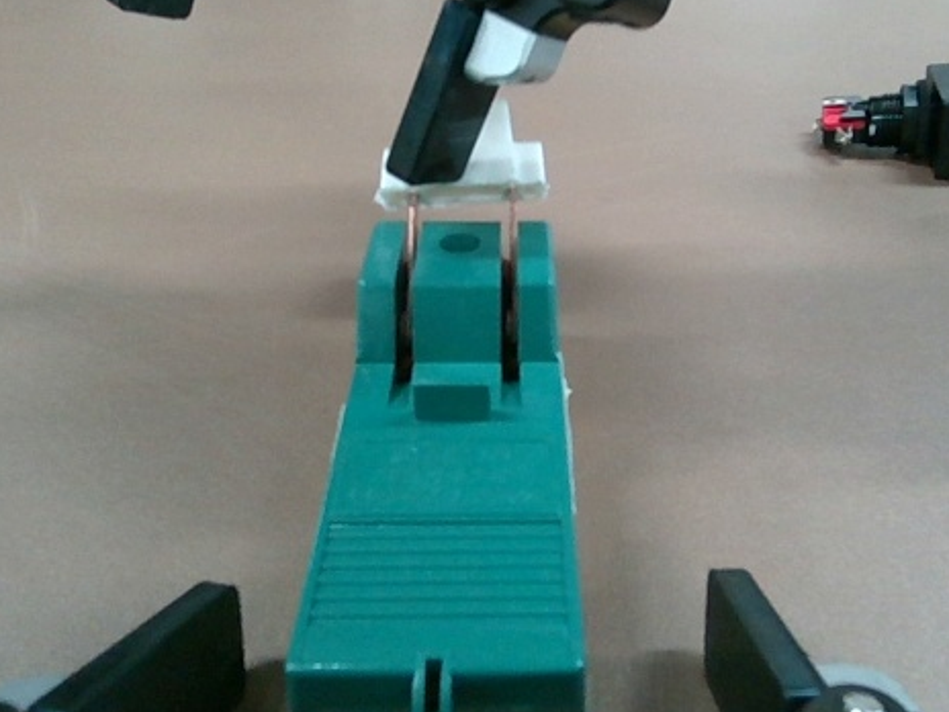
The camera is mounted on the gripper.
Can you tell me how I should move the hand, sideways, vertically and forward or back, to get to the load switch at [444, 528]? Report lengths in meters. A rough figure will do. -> Seen from the gripper's frame, the fingertips reach the load switch at [444, 528] by moving 0.00m to the left, 0.03m up and 0.03m back.
